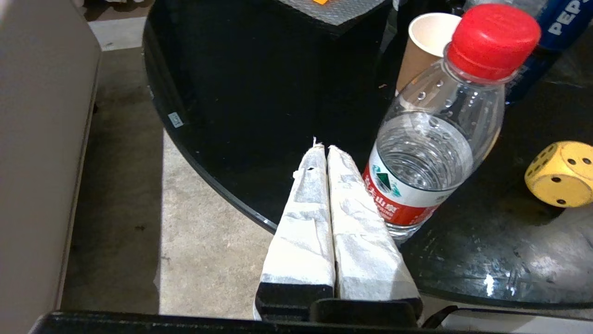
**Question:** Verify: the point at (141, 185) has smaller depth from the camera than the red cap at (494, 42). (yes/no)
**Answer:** No.

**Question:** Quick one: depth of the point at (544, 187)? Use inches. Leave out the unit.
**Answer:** 12.0

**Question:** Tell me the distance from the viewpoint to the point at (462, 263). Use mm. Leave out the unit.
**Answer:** 287

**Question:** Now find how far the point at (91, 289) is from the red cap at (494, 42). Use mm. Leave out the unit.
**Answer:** 837

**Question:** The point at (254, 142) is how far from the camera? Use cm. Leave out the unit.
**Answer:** 35.6

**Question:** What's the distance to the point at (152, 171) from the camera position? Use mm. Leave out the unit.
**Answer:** 835

